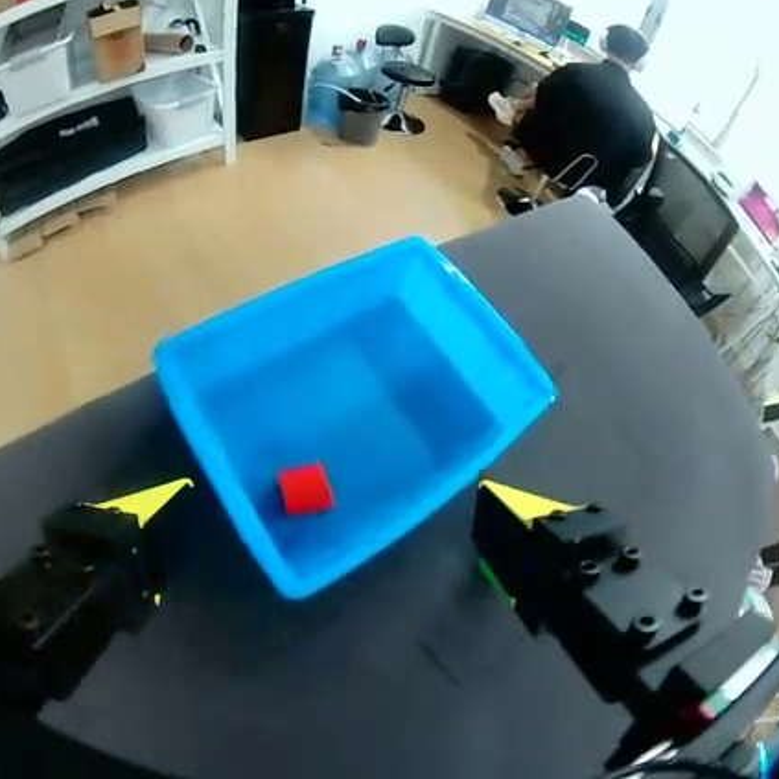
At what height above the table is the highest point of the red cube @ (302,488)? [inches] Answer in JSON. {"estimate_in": 1.5}
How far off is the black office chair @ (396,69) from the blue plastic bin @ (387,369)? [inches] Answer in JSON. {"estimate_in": 82.5}
